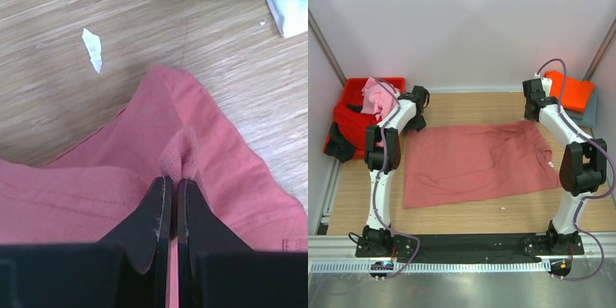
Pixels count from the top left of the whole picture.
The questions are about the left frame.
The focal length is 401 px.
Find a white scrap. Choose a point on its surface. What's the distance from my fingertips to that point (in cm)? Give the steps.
Where the fingertips would meet: at (175, 190), depth: about 14.9 cm
White scrap: at (92, 49), depth: about 26.5 cm
Forward = object depth - fingertip depth = 26.5 - 14.9 = 11.6 cm
Right of the fingertips: about -5.8 cm
Down from the fingertips: about -8.0 cm
Straight-line distance = sqrt(forward^2 + right^2 + down^2) = sqrt(11.6^2 + (-5.8)^2 + (-8.0)^2) = 15.2 cm
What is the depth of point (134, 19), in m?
0.267
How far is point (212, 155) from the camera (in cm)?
27.1
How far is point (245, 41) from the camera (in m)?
0.277
